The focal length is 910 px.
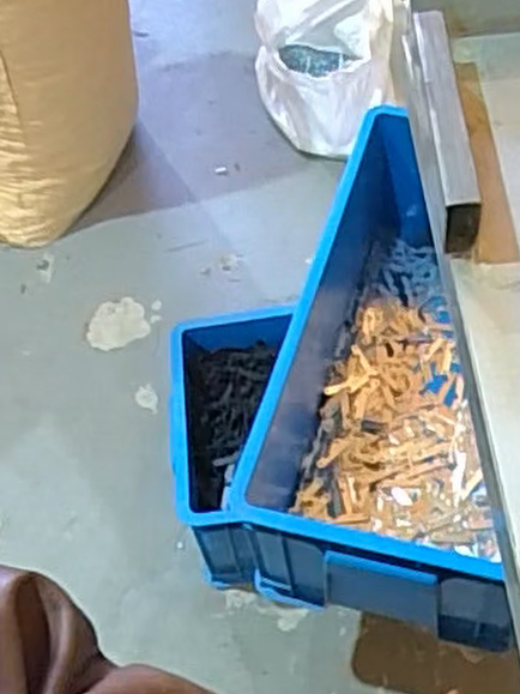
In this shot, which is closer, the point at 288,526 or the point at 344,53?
the point at 288,526

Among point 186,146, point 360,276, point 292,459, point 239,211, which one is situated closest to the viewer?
point 292,459

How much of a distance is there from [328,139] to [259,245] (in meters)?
0.294

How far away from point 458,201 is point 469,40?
0.205 metres

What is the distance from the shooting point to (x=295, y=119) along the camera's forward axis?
176.8 cm

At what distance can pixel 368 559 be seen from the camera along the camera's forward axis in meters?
0.825

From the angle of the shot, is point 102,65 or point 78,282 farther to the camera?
point 78,282

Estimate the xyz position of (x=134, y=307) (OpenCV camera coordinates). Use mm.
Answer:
(-211, -69, 1568)

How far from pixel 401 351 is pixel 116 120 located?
26.72 inches

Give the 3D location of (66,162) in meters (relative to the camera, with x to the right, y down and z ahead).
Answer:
(-0.330, -0.318, 1.580)

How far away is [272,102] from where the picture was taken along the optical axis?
180.5 centimetres

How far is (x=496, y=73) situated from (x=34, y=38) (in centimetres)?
97.9

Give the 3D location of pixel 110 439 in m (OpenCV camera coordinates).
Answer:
(-0.229, 0.141, 1.441)

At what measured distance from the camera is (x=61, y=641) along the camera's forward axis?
329mm

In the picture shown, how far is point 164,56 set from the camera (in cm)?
202.1

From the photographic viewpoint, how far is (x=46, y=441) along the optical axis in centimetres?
147.1

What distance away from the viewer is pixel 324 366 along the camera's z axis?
3.810 feet

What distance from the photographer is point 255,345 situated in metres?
1.290

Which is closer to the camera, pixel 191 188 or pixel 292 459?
pixel 292 459

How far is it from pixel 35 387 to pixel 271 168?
62.9cm

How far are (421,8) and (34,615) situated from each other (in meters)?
0.445

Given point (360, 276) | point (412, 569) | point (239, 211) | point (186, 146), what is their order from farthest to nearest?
point (186, 146) → point (239, 211) → point (360, 276) → point (412, 569)

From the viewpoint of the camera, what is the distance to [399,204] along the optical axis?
1260 millimetres
